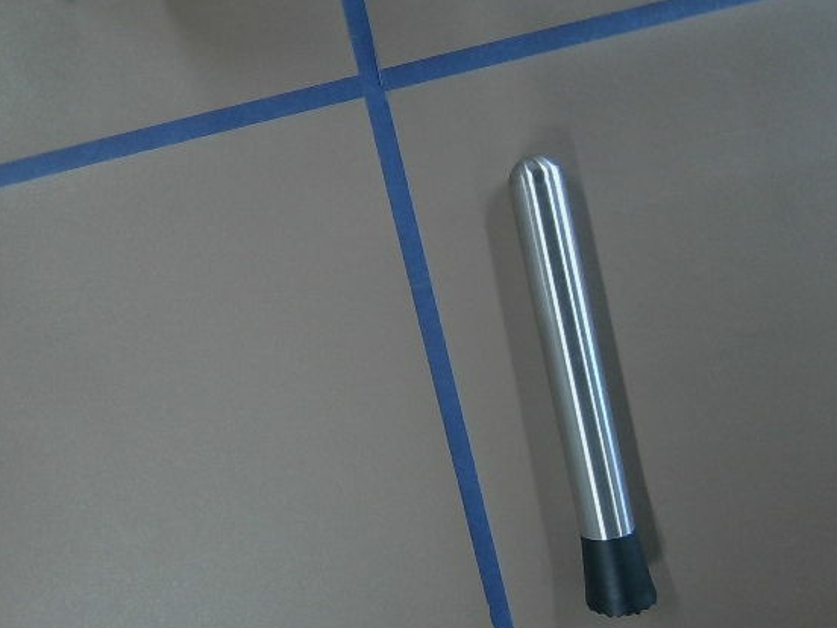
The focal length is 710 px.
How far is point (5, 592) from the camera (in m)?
0.339
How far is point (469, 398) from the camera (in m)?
0.333
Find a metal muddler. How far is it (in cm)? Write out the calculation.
Pixel: (614, 568)
Endpoints: (524, 160), (625, 613)
Apparent size = √((625 − 524)² + (613 − 160)²) = 464 px
Actual size ≈ 20.7 cm
Distance from the camera = focal length × actual size ÷ apparent size = 710 × 20.7 ÷ 464 = 31.7 cm
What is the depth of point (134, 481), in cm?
33.4
